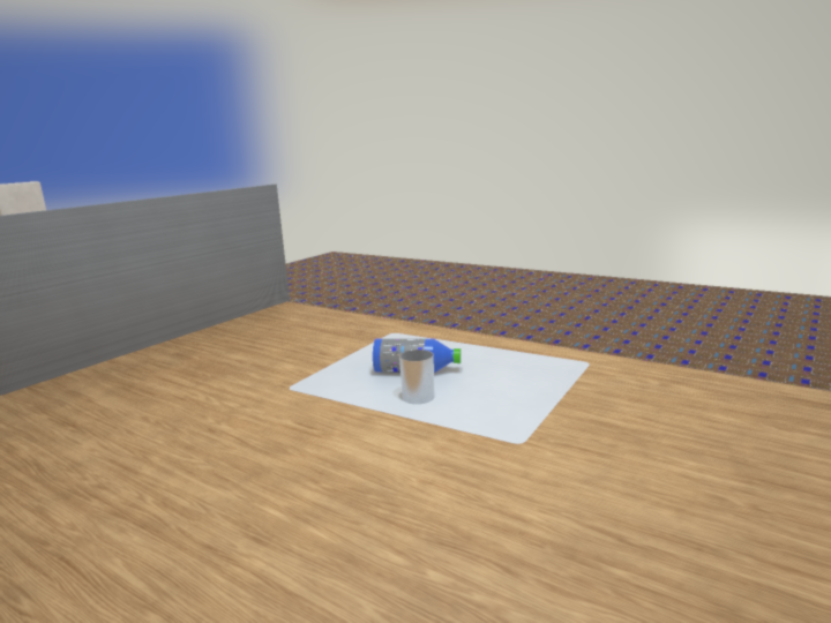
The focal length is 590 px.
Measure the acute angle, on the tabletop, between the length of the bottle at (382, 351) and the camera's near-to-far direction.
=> 81°
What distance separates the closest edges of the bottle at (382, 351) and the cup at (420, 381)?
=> 5.7 cm
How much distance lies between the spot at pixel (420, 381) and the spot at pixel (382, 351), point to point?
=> 15.1 cm
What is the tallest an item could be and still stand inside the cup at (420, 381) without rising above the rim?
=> 7.6 cm
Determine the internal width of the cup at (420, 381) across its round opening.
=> 5.7 cm
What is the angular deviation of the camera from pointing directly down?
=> 74°
